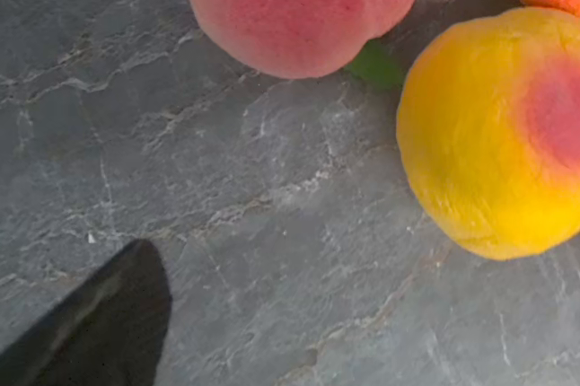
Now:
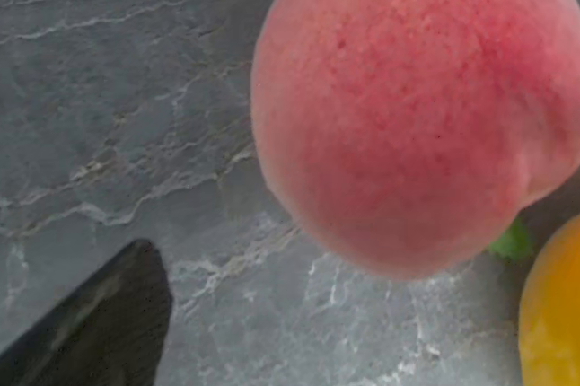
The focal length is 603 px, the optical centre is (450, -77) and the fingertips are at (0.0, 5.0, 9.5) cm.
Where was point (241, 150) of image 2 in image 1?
[184, 34]
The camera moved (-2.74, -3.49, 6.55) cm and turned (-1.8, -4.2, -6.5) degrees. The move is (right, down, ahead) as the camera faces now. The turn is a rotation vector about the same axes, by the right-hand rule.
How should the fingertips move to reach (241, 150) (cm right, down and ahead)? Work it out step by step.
Match in image 1: (184, 34)
Lens distortion: small
Corrected for the turn = (184, 34) rotated by (1.8, 4.2, 6.5) degrees = (227, -16)
Shift in y = -16 - 150 = -166 px
Pixels from centre = -16 - (-77) = 61 px
Depth = (focal length × move down - pixels from centre × move ahead) / shift = (603 × (-3.49) - 61 × 6.55) / (-166) = (-2104.47 - 399.55) / (-166) = -2504.02 / (-166) = 15.1 cm
Right of the camera ≈ -5.2 cm
Down from the camera ≈ 5.3 cm
From the fingertips = (right, down, depth) - fingertips = (-5.2, 5.3, 15.1) - (0.0, 5.0, 9.5) = (-5.2, 0.3, 5.6) cm
Between the fingers? no
